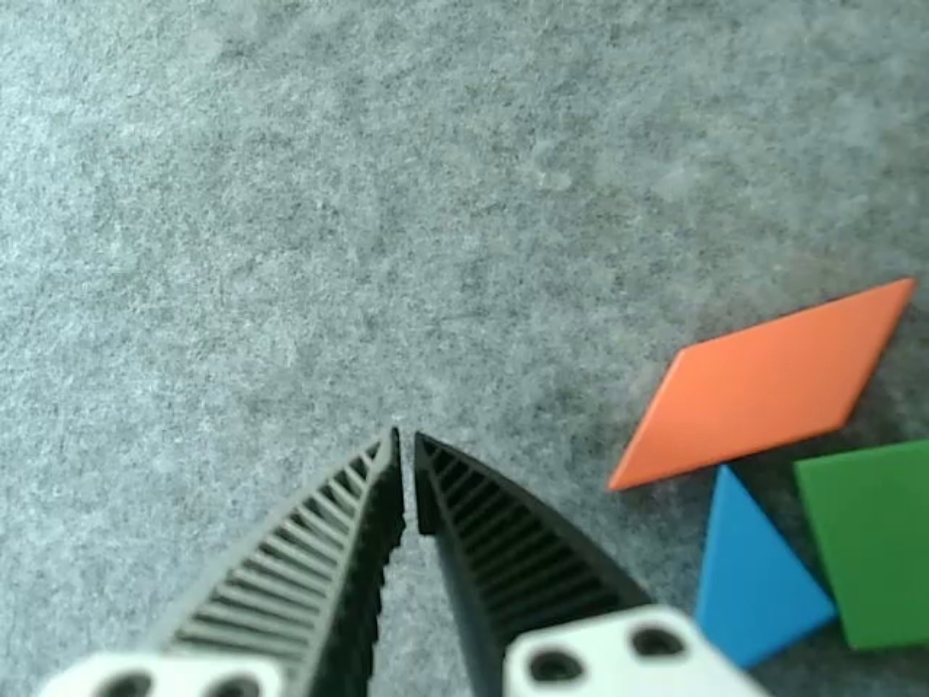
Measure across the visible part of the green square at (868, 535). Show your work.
Real size ≈ 3.6 cm
Opposite edges: (860, 450), (879, 648)
Size in the image = √((879 − 860)² + (648 − 450)²) = 199 px
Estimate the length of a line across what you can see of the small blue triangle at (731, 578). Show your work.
Real size ≈ 2.1 cm
Opposite edges: (695, 607), (783, 538)
Size in the image = √((783 − 695)² + (607 − 538)²) = 112 px
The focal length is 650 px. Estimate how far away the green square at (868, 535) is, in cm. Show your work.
Distance = focal length × real size ÷ size in the image = 650 × 3.6 ÷ 199 = 11.8 cm
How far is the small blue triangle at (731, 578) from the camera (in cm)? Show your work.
Distance = focal length × real size ÷ size in the image = 650 × 2.1 ÷ 112 = 12.2 cm
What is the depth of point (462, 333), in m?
0.171
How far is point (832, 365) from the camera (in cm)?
12.9
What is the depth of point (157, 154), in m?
0.220
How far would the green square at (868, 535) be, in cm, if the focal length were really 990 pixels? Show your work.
Distance = focal length × real size ÷ size in the image = 990 × 3.6 ÷ 199 = 17.9 cm
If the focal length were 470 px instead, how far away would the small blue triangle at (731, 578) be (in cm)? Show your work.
Distance = focal length × real size ÷ size in the image = 470 × 2.1 ÷ 112 = 8.8 cm
